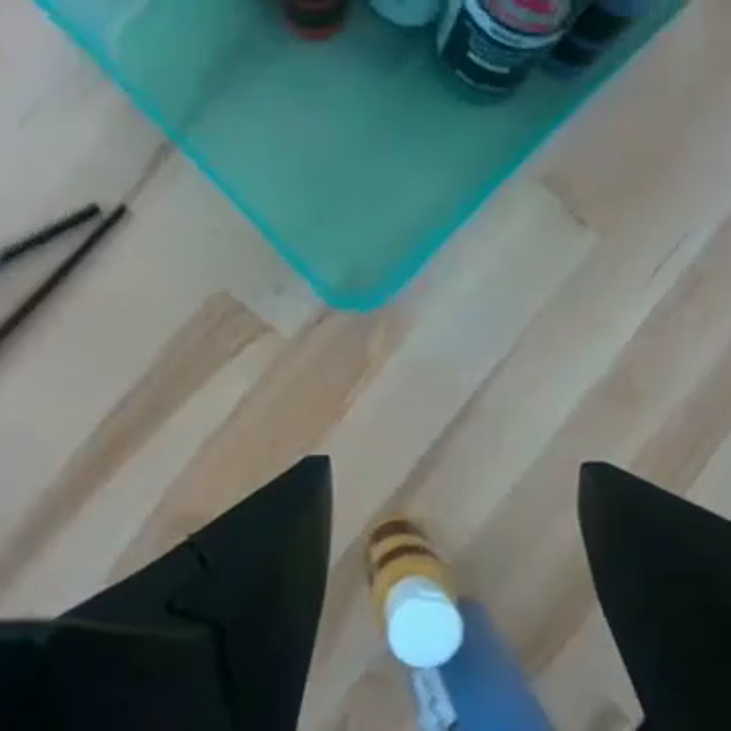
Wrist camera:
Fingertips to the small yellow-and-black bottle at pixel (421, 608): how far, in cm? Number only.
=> 14.0
